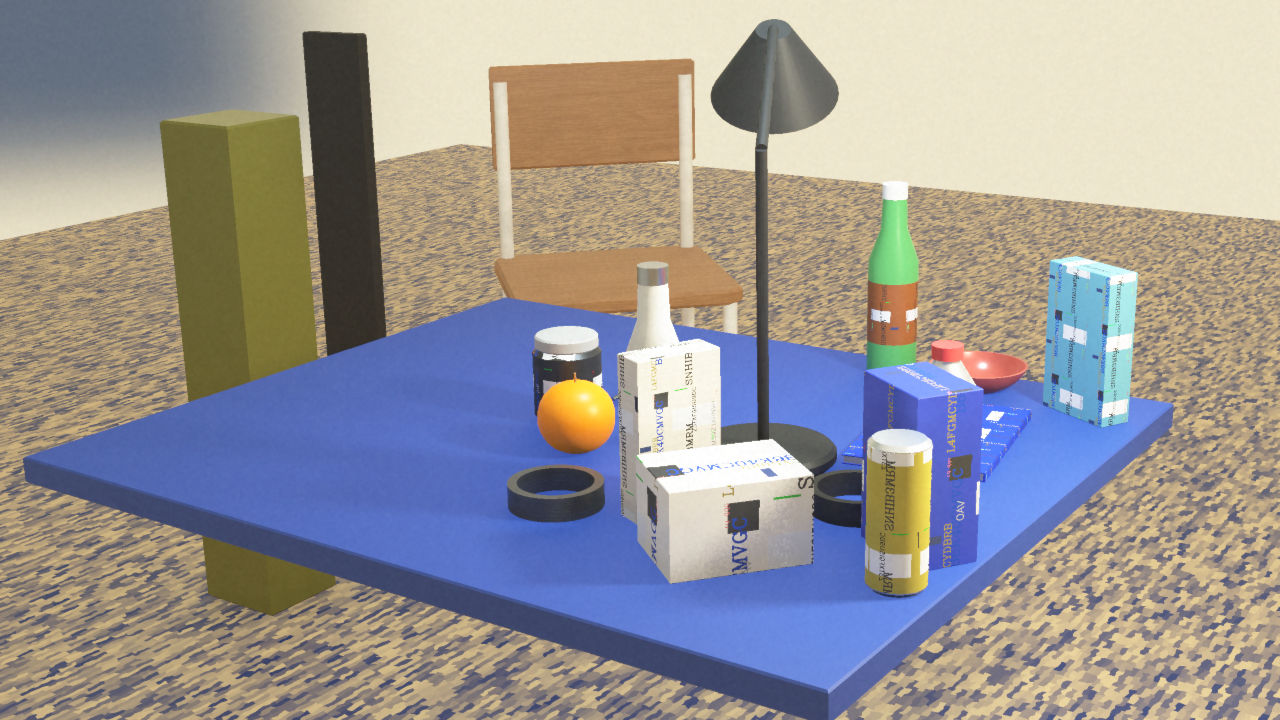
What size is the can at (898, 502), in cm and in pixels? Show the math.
Actual span ~ 14.1 cm
Endpoints: (896, 597), (900, 429)
Span in the image = sqrt((900 - 896)**2 + (597 - 429)**2) = 168 px
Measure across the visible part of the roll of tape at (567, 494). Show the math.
Actual span ~ 9.2 cm
Endpoints: (507, 494), (604, 494)
Span in the image = 604 - 507 = 97 px
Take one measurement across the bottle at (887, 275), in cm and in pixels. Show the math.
Actual span ~ 5.8 cm
Endpoints: (868, 275), (917, 276)
Span in the image = sqrt((917 - 868)**2 + (276 - 275)**2) = 49 px
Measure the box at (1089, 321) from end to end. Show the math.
Actual span ~ 17.6 cm
Endpoints: (1083, 420), (1094, 261)
Span in the image = sqrt((1094 - 1083)**2 + (420 - 261)**2) = 159 px
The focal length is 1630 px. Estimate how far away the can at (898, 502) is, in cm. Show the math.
Distance = focal length * actual span / span in the image = 1630 * 14.1 / 168 = 136.8 cm
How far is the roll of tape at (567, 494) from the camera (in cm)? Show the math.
Distance = focal length * actual span / span in the image = 1630 * 9.2 / 97 = 154.6 cm
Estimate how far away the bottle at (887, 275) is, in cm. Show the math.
Distance = focal length * actual span / span in the image = 1630 * 5.8 / 49 = 192.9 cm
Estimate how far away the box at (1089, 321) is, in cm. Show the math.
Distance = focal length * actual span / span in the image = 1630 * 17.6 / 159 = 180.4 cm
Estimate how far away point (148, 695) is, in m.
2.533
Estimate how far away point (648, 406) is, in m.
1.495
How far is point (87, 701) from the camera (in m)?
2.518
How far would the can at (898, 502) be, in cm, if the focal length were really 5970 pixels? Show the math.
Distance = focal length * actual span / span in the image = 5970 * 14.1 / 168 = 501.1 cm
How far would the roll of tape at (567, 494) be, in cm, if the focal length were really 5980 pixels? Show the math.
Distance = focal length * actual span / span in the image = 5980 * 9.2 / 97 = 567.2 cm
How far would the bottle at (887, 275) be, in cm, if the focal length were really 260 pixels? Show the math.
Distance = focal length * actual span / span in the image = 260 * 5.8 / 49 = 30.8 cm
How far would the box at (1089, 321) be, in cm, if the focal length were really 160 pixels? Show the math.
Distance = focal length * actual span / span in the image = 160 * 17.6 / 159 = 17.7 cm
